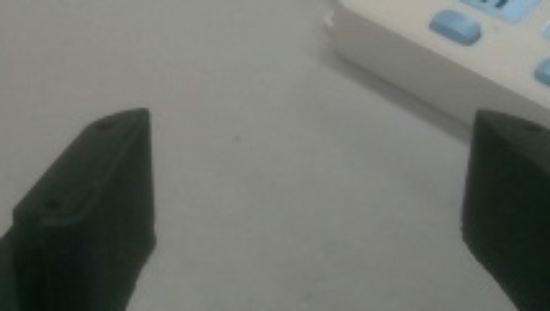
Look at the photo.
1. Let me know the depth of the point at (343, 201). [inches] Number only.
7.8
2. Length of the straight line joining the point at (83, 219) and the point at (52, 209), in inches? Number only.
0.2
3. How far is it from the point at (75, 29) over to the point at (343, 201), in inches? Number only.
5.9
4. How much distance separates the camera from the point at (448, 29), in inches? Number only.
8.1
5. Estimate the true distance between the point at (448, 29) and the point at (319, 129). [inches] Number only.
2.4
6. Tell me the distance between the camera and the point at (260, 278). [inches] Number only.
7.2
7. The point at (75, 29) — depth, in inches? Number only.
10.1
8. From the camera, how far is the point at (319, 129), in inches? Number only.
8.6
